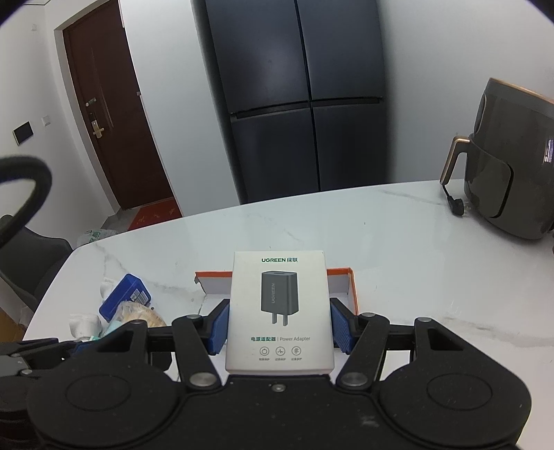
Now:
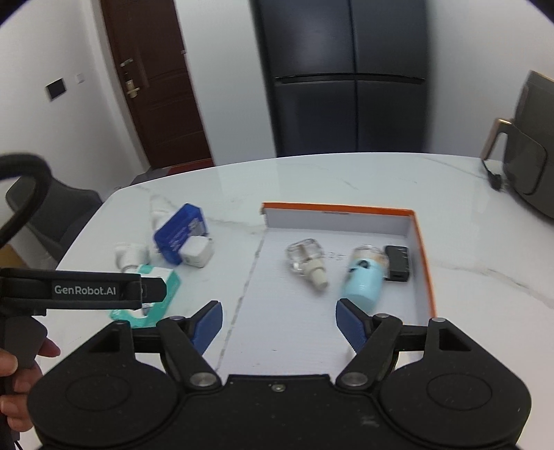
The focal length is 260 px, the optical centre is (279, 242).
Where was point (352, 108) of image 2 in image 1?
[310, 136]
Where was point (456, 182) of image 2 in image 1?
[413, 215]
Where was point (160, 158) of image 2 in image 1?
[130, 199]
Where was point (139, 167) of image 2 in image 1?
[109, 209]
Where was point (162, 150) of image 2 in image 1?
[131, 190]
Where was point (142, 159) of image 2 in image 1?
[111, 200]
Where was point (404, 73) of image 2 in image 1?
[361, 93]
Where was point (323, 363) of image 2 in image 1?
hidden
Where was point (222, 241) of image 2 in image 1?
[165, 308]
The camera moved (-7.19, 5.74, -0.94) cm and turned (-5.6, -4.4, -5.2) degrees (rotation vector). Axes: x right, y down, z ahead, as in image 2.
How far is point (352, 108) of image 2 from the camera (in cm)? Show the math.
In image 1: (310, 136)
Lens distortion: too large to triangulate
Depth: about 115.9 cm
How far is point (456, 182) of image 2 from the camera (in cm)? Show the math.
In image 1: (413, 215)
Lens distortion: too large to triangulate
Depth: about 45.6 cm
